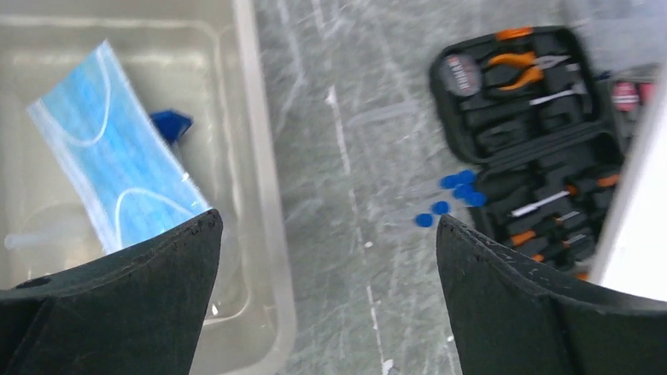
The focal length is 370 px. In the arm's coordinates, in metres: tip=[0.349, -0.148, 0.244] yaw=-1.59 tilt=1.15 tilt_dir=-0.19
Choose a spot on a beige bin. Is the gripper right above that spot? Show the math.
Beige bin: pixel (172, 14)
Spot straight below the gripper: (287, 233)
Gap right in the image: about -0.098 m
Gap up in the image: about 0.218 m
Image right, in the arm's axes = (cos(yaw), sin(yaw)) = (cos(-1.59), sin(-1.59)) = (-0.019, -1.000)
Image up, in the arm's axes = (-sin(yaw), cos(yaw)) = (1.000, -0.019)
Move = gap right * image right + gap up * image up = -0.098 * (-0.019, -1.000) + 0.218 * (1.000, -0.019) = (0.220, 0.094) m
Target = tip + move = (0.349, -0.148) + (0.220, 0.094) = (0.569, -0.054) m
Length of the move = sqrt(0.220^2 + 0.094^2) = 0.239 m
Lined up (within 0.02 m)? 0.239 >= 0.02, so no
